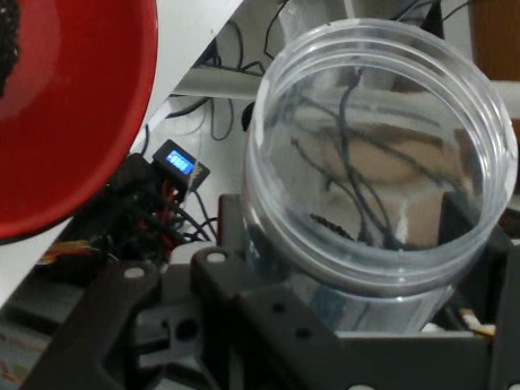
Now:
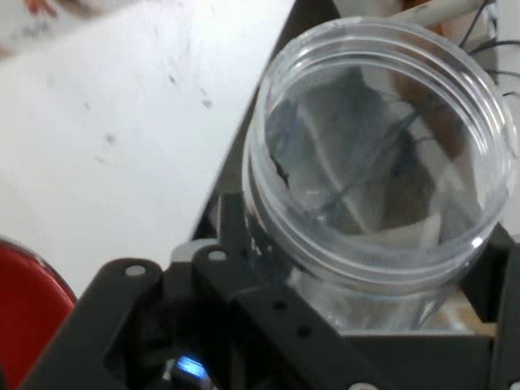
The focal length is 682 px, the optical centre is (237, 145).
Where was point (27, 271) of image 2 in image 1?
out of view
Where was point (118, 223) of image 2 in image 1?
out of view
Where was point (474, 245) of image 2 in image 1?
moved
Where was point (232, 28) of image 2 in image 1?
out of view
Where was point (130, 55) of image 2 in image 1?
out of view
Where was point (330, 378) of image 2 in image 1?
on the gripper
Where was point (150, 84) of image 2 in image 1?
out of view
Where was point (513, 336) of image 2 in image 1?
on the gripper
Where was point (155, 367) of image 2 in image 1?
on the gripper
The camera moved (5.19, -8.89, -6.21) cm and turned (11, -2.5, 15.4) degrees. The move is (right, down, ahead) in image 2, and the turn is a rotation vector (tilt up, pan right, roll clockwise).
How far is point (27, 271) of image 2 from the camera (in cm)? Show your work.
In image 1: out of view, so can't triangulate
Depth ≈ 35.1 cm
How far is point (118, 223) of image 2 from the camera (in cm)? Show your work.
In image 1: out of view, so can't triangulate
Depth ≈ 48.4 cm
